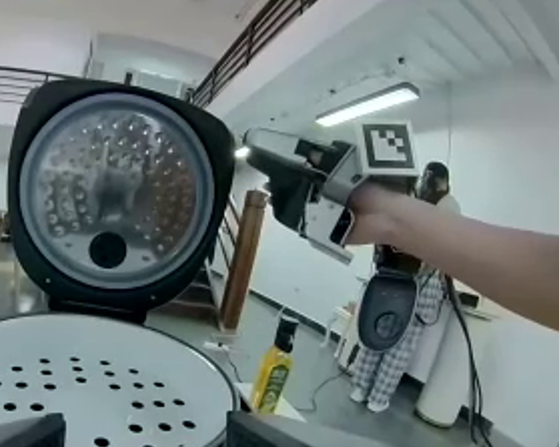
<question>Can you tell if the surface at <271, 255> is more than 230 centimeters away from the camera?
(A) No (B) Yes</question>
<answer>(B)</answer>
<question>Depth reading at the surface at <7, 53>?
(A) 430 centimeters (B) 930 centimeters (C) 4345 centimeters (D) 2010 centimeters</question>
<answer>(A)</answer>
<question>The surface at <269, 279> or the surface at <355, 151>, farther from camera?
(A) the surface at <355, 151> (B) the surface at <269, 279></question>
<answer>(B)</answer>
<question>Could you check which is nearer to the camera, the surface at <267, 15> or the surface at <377, 37>?
(A) the surface at <377, 37> (B) the surface at <267, 15></question>
<answer>(A)</answer>
<question>Compute the norm of the vector from the surface at <269, 279> to the surface at <355, 151>.
(A) 454 centimeters (B) 3619 centimeters (C) 1811 centimeters (D) 907 centimeters</question>
<answer>(A)</answer>
<question>How long would a straight line from the surface at <39, 11> to the surface at <7, 53> be?
(A) 70 centimeters (B) 23 centimeters (C) 40 centimeters (D) 122 centimeters</question>
<answer>(D)</answer>
<question>I want to know how far the surface at <39, 11> is from the camera.
(A) 460 centimeters (B) 240 centimeters (C) 125 centimeters</question>
<answer>(A)</answer>
